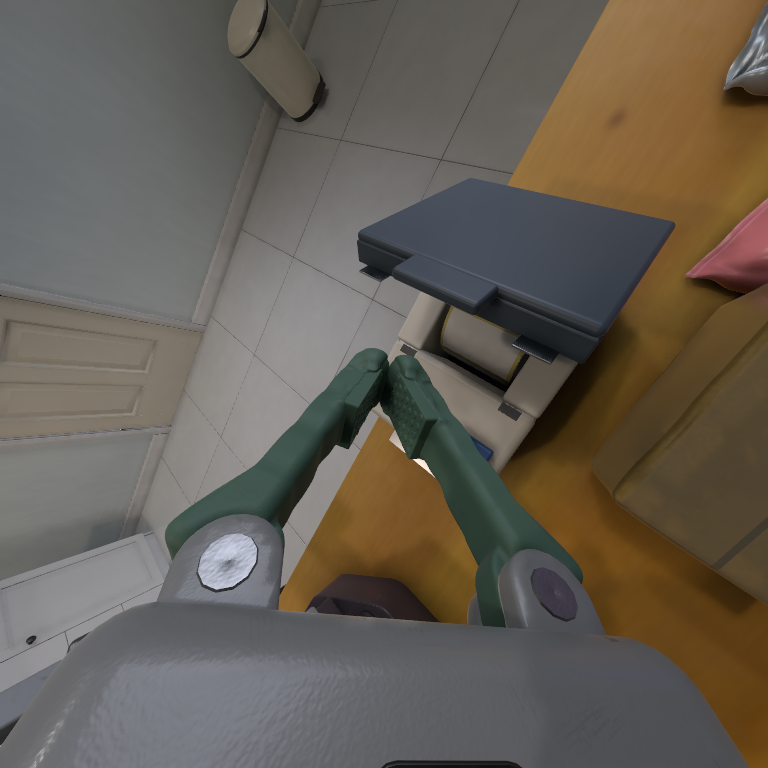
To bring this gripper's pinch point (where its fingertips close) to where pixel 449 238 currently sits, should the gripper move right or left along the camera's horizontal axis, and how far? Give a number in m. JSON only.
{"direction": "right", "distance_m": 0.032}

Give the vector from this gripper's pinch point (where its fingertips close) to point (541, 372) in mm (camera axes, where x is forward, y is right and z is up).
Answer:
(48, 103, 4)

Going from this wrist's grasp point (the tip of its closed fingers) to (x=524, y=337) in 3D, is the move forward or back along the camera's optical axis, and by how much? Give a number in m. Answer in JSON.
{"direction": "back", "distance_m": 0.019}

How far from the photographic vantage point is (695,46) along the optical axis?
21.7 cm

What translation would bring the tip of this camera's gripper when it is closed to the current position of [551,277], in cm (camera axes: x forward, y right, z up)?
(-2.1, 6.9, 4.0)

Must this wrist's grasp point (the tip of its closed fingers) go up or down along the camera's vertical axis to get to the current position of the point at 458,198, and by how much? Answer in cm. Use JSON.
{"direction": "up", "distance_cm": 11.1}

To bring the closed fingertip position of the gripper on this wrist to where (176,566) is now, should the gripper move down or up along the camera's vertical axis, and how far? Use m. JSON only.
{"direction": "down", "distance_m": 0.034}

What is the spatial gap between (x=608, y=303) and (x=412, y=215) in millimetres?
109

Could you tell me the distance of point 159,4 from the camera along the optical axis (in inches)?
44.81

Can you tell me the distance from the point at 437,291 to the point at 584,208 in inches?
4.61

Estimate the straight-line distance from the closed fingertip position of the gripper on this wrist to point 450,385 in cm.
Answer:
9.3

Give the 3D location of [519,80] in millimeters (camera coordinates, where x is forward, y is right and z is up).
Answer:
(982, 475, 1063)

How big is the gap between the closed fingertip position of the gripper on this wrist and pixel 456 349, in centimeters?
11.4

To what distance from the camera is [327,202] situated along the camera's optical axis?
55.73 inches

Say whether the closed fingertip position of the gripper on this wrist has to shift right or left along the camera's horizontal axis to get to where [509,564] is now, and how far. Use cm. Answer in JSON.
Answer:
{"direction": "right", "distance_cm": 2.7}

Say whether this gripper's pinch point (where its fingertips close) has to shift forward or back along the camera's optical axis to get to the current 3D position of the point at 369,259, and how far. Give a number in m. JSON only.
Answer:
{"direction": "forward", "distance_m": 0.019}

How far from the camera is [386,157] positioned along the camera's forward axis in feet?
4.095

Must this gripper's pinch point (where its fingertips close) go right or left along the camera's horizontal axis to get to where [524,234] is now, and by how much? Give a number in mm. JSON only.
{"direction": "right", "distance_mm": 70}

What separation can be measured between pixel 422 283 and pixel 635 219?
0.414 ft

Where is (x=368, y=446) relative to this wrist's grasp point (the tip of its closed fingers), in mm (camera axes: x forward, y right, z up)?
(217, -20, -82)
